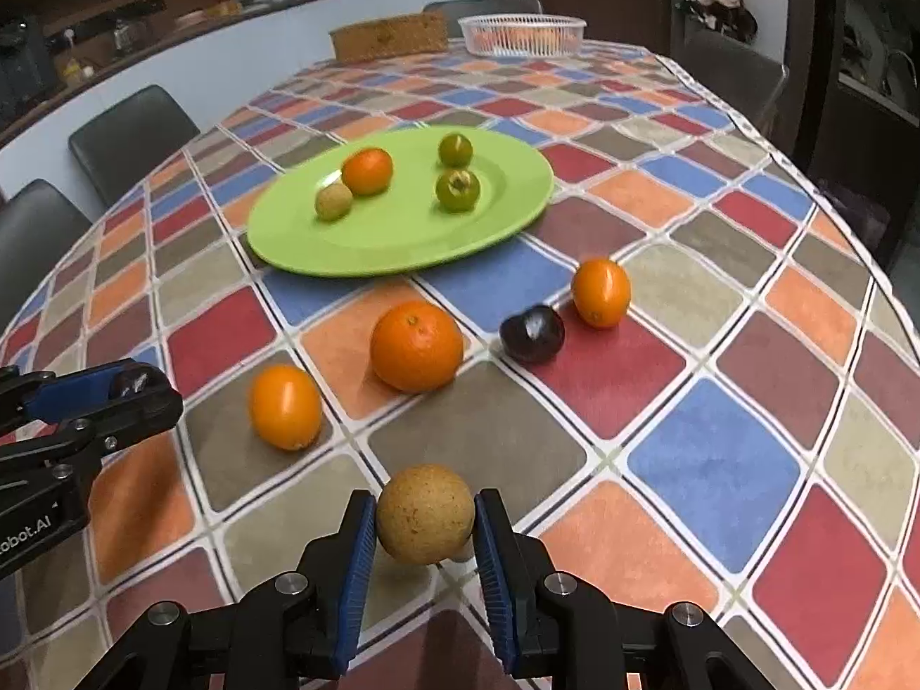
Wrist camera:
the tan round fruit breadth: 1.1 in
the green plate range from camera: 9.9 in
